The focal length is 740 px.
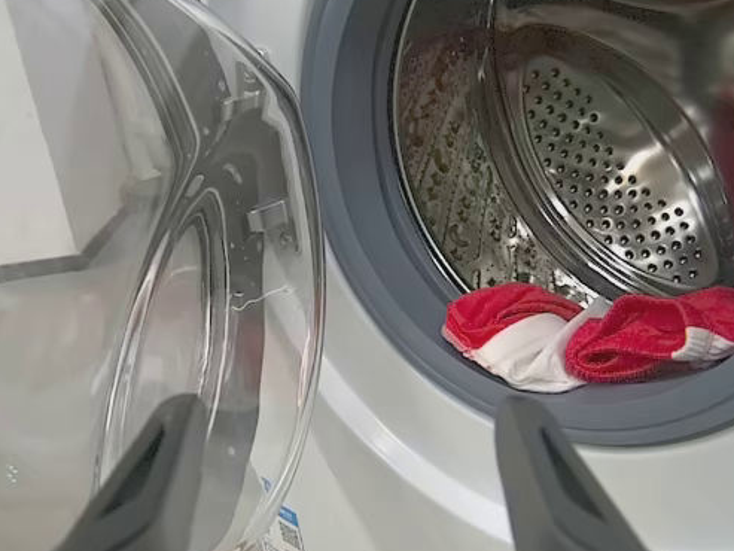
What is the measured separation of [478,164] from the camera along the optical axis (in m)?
0.81

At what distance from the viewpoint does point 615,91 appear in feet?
2.50

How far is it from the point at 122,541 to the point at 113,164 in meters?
0.22

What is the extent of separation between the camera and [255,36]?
1.676 feet

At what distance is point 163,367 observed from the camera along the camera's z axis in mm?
283

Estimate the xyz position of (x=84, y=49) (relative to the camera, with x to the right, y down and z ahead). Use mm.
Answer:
(-104, -82, 270)

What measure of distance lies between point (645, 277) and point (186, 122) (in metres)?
0.62

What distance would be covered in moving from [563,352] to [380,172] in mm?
187

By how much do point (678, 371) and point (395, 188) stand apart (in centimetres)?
24.1

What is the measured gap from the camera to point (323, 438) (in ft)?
1.96

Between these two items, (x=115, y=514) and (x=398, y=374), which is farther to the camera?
(x=398, y=374)

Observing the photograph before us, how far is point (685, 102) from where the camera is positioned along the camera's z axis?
2.349 ft

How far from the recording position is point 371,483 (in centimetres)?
57.3

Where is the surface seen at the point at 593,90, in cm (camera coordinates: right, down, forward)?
(22.9, -18.8, 77.8)

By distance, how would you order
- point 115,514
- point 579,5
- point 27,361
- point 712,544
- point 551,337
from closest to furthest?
point 115,514, point 27,361, point 712,544, point 551,337, point 579,5

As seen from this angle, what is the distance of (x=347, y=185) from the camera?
1.697 feet

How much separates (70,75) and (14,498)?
151 mm

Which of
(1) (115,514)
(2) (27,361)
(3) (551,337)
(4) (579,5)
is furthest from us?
(4) (579,5)

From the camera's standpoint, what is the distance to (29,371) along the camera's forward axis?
238mm

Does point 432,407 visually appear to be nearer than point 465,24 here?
Yes

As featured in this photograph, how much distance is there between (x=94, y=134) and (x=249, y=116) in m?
0.08

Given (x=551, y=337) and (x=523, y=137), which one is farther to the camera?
(x=523, y=137)

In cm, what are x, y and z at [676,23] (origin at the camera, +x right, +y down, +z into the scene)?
(27.9, -22.7, 69.8)
